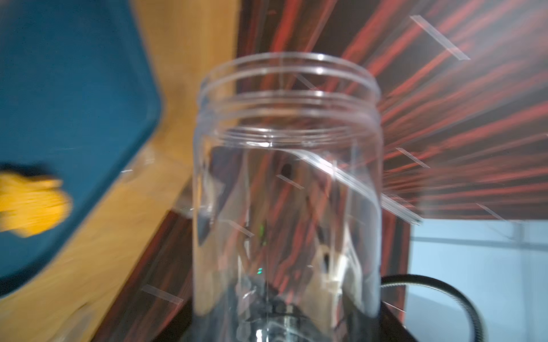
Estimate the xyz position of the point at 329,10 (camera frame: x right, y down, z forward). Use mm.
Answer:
(78, -246, 310)

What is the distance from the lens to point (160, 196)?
1.384 feet

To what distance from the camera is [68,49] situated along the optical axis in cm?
13.2

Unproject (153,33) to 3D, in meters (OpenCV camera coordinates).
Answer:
(-0.133, -0.136, 0.200)

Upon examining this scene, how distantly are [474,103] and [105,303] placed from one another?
79.6cm

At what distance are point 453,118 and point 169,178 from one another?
0.597 metres

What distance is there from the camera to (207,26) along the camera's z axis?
0.967ft

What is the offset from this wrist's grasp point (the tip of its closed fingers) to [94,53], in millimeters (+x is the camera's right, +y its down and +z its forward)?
(-146, -138, 55)

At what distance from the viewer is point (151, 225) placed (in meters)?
0.448

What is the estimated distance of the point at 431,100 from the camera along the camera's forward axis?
0.365 meters

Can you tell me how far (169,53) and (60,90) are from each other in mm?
132

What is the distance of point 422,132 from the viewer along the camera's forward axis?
0.438m

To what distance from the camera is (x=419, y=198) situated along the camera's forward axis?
697 millimetres

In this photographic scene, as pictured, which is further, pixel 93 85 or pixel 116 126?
pixel 116 126

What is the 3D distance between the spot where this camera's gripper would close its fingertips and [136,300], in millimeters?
655

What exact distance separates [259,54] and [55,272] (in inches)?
18.54

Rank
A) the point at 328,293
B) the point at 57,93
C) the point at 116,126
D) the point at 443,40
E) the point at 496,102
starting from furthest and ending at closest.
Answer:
the point at 496,102
the point at 443,40
the point at 116,126
the point at 57,93
the point at 328,293

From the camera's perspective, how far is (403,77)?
0.352 meters

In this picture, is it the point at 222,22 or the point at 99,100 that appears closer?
the point at 99,100

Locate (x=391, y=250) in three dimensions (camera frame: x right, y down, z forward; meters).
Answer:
(0.449, 0.296, 0.780)

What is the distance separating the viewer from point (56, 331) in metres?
0.271

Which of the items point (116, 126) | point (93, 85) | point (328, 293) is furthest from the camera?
point (116, 126)

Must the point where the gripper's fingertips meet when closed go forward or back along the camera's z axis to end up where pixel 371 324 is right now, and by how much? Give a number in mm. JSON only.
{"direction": "back", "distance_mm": 32}

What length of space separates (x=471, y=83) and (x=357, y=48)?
0.191 metres

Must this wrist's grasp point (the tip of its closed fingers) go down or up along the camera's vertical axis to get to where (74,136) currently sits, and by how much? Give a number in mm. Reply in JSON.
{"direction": "up", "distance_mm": 80}

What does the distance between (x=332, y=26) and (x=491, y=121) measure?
0.332m

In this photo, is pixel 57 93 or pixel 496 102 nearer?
pixel 57 93
